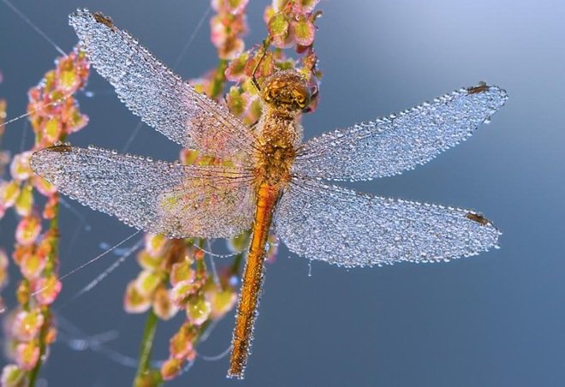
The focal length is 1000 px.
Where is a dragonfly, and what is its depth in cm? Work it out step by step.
Position in the image: (270, 170)
Edges: (34, 153), (496, 229)
Span in pixels = √((496 - 34)² + (229 - 153)²) = 468 px
True span ≈ 5.4 cm
Depth = focal length × true span / span in pixels = 1000 × 5.4 / 468 = 11.5 cm
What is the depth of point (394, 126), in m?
0.114
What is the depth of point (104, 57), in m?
0.111
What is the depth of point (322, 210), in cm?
11.8
